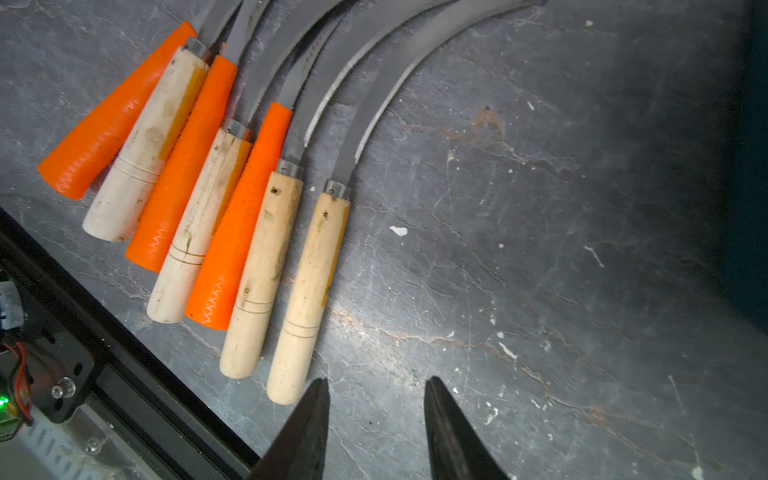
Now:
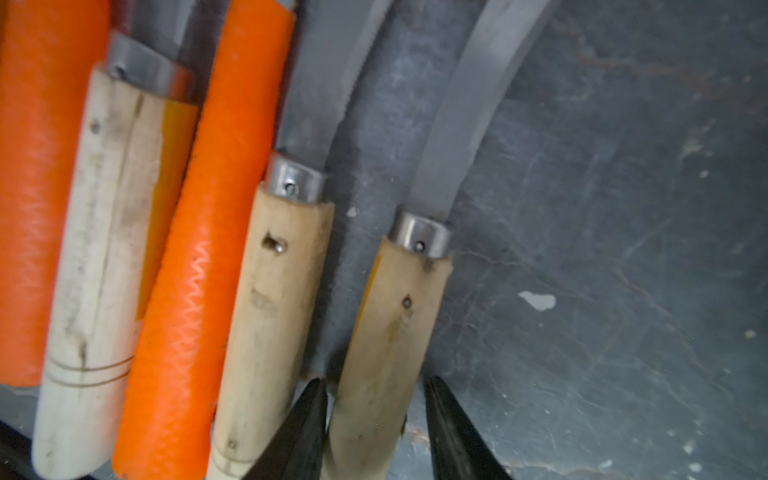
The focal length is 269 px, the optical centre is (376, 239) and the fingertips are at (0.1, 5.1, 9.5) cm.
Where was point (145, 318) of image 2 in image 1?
[216, 231]
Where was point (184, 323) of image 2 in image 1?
[233, 231]
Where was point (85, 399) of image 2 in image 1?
[182, 270]
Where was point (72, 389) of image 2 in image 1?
[179, 262]
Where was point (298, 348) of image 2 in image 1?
[282, 244]
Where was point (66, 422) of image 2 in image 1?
[171, 281]
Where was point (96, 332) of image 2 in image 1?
[196, 233]
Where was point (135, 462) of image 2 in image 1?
[197, 308]
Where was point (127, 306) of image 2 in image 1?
[210, 223]
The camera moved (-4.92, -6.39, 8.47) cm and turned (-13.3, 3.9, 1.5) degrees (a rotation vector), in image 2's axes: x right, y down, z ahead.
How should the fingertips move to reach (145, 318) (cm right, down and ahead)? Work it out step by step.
Same point in image 1: (216, 231)
Lens distortion: small
Corrected for the turn = (216, 231) rotated by (13.3, -3.9, -1.5) degrees = (183, 170)
Parallax in y = 170 - 318 = -148 px
Pixels from centre = 170 - 239 = -69 px
Depth = (focal length * move down - pixels from centre * move ahead) / parallax = (269 * (-6.39) - (-69) * 8.47) / (-148) = (-1718.91 - (-584.43)) / (-148) = -1134.48 / (-148) = 7.7 cm
Right of the camera ~ -6.6 cm
Down from the camera ~ 2.1 cm
Offset = (right, down, depth) - fingertips = (-6.6, 2.1, 7.7) - (0.1, 5.1, 9.5) = (-6.7, -3.0, -1.8) cm
Between the fingers? no
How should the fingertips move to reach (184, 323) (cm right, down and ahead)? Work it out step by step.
Same point in image 1: (233, 231)
Lens distortion: small
Corrected for the turn = (233, 231) rotated by (13.3, -3.9, -1.5) degrees = (202, 170)
Parallax in y = 170 - 323 = -153 px
Pixels from centre = 170 - 239 = -69 px
Depth = (focal length * move down - pixels from centre * move ahead) / parallax = (269 * (-6.39) - (-69) * 8.47) / (-153) = (-1718.91 - (-584.43)) / (-153) = -1134.48 / (-153) = 7.4 cm
Right of the camera = (x - centre x) * depth / focal length = (184 - 376) * 7.4 / 269 = -5.3 cm
Down from the camera = (y - centre y) * depth / focal length = (323 - 239) * 7.4 / 269 = 2.3 cm
Offset = (right, down, depth) - fingertips = (-5.3, 2.3, 7.4) - (0.1, 5.1, 9.5) = (-5.4, -2.8, -2.1) cm
Between the fingers? no
